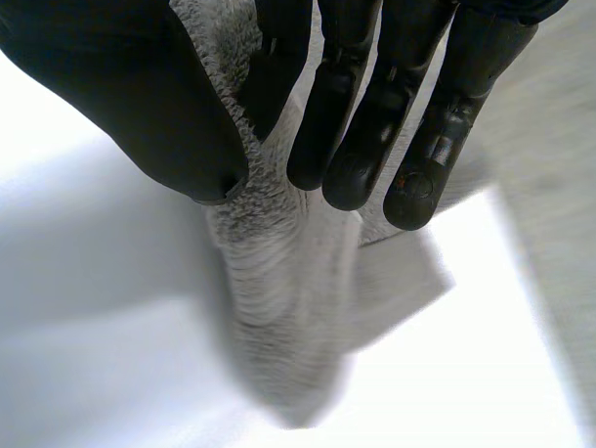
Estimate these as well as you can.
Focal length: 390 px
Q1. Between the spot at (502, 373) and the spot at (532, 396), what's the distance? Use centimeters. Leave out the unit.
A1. 8.0

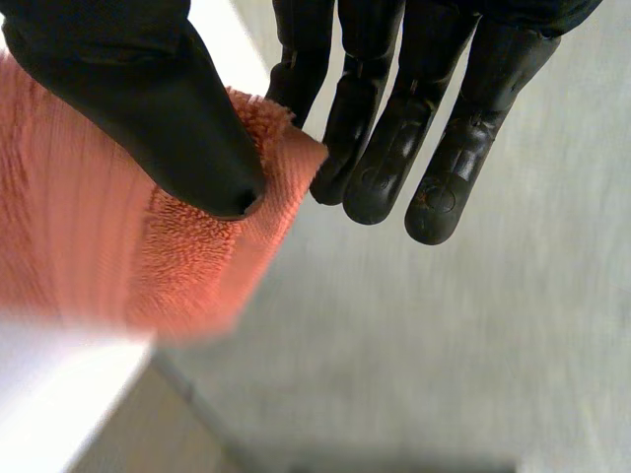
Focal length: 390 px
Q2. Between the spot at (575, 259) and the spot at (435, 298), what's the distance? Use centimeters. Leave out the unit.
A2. 25.9

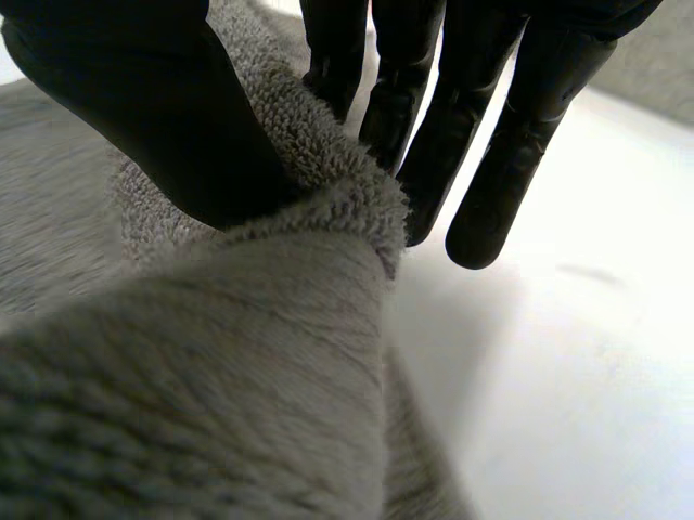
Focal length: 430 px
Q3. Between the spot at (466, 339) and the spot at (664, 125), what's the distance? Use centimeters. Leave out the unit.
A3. 57.5

